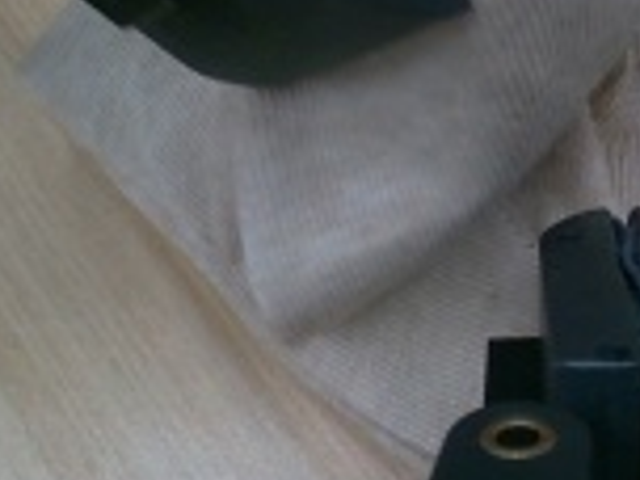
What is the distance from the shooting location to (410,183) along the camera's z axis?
9.4 centimetres

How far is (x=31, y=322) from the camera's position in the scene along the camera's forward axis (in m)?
0.139

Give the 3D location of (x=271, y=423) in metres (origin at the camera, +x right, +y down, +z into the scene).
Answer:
(-0.005, 0.023, 0.122)

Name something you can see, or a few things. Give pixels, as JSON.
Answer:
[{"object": "cloth", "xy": [536, 141]}]

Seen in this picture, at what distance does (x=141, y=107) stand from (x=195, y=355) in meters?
0.034

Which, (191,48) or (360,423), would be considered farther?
(360,423)

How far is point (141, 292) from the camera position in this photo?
13.5 centimetres

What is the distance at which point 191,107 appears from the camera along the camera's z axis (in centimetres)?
12.0

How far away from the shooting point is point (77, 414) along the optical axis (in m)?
0.132

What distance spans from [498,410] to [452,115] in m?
0.038

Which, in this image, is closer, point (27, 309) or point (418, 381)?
point (418, 381)

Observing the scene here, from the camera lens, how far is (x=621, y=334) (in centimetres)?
6.4

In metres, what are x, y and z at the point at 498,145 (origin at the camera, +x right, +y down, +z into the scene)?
(0.017, -0.009, 0.088)

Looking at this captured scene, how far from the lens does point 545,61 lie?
3.36 inches

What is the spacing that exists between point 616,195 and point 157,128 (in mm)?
60

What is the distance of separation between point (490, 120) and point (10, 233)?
0.083 metres

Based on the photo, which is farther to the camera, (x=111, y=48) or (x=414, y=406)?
(x=111, y=48)

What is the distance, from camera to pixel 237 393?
12.5cm
